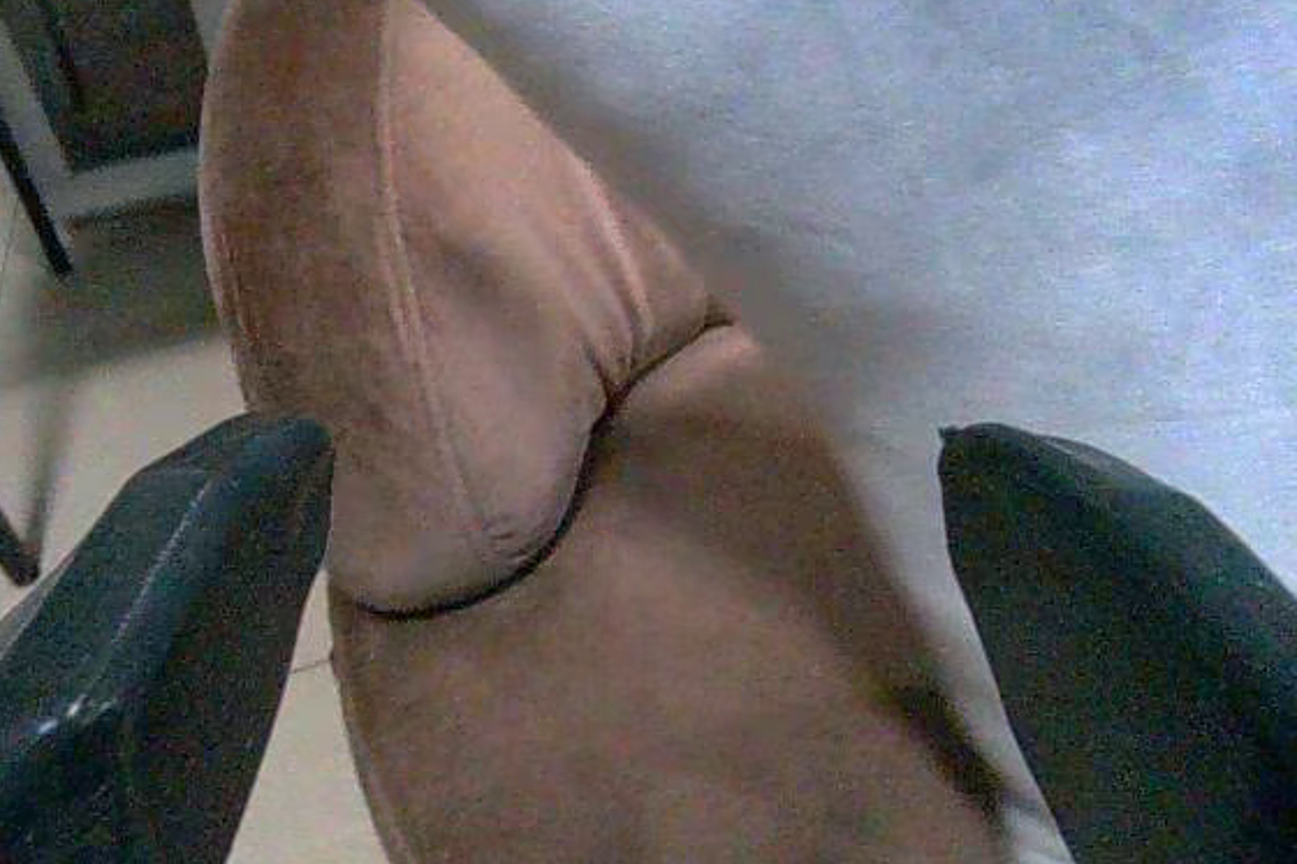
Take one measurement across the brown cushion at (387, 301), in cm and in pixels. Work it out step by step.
Actual size ≈ 24.2 cm
Opposite edges: (204, 125), (574, 482)
Apparent size = √((574 − 204)² + (482 − 125)²) = 514 px
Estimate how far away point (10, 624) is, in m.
0.064
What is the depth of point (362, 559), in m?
0.423
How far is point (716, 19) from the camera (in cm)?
15.7
